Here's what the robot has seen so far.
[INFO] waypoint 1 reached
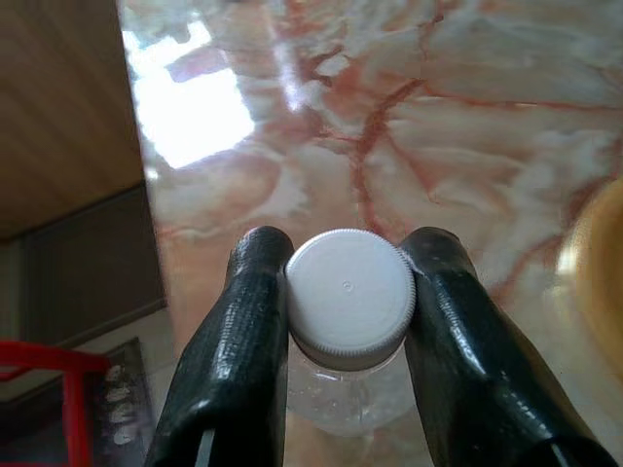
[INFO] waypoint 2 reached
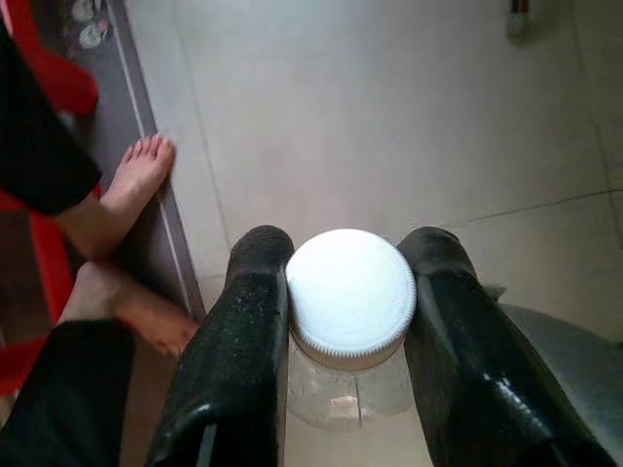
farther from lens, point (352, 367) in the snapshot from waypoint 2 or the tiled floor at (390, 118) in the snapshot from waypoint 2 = the tiled floor at (390, 118) in the snapshot from waypoint 2
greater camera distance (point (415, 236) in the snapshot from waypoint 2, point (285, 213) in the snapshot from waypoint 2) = point (285, 213) in the snapshot from waypoint 2
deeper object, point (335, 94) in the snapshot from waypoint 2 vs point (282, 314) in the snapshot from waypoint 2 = point (335, 94) in the snapshot from waypoint 2
